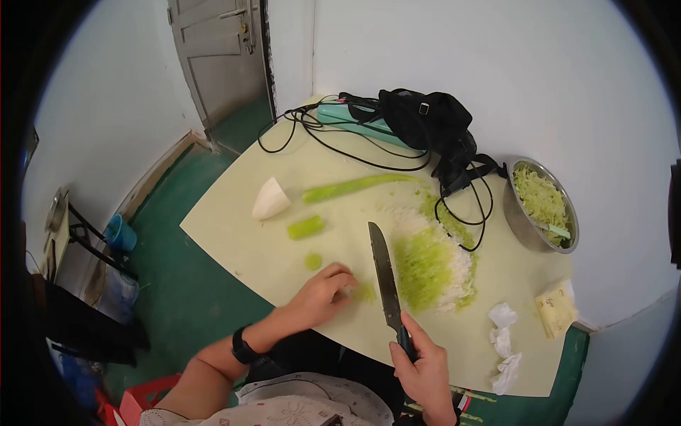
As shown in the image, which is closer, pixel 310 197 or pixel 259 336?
pixel 259 336

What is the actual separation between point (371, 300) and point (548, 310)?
42.5cm

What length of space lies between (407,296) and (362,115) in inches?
17.19

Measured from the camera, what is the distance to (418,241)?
0.377m

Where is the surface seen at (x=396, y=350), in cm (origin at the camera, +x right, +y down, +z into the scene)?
(5.2, 16.9, 23.1)

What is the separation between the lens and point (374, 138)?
1.850ft

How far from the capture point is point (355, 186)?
45.8 cm

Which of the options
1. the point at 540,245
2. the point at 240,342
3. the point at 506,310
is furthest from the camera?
the point at 540,245

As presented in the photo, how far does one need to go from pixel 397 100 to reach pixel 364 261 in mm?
301

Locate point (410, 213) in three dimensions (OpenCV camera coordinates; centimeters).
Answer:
(10.9, -0.3, 42.1)

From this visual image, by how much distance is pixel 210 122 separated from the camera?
1169mm

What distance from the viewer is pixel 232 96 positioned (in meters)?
0.850

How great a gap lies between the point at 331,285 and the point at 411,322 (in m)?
0.120

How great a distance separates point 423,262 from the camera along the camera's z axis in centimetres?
35.9

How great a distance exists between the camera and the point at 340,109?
535 mm

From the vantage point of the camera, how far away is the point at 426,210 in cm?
44.7

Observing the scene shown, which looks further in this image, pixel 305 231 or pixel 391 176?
pixel 391 176

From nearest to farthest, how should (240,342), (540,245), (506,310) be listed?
(240,342), (506,310), (540,245)

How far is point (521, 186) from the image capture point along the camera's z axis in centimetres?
44.9

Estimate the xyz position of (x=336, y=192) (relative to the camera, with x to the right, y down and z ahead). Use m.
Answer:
(-0.036, -0.045, 0.442)

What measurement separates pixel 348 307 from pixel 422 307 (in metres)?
0.128

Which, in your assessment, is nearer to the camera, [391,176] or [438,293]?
[438,293]

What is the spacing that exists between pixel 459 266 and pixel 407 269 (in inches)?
3.70
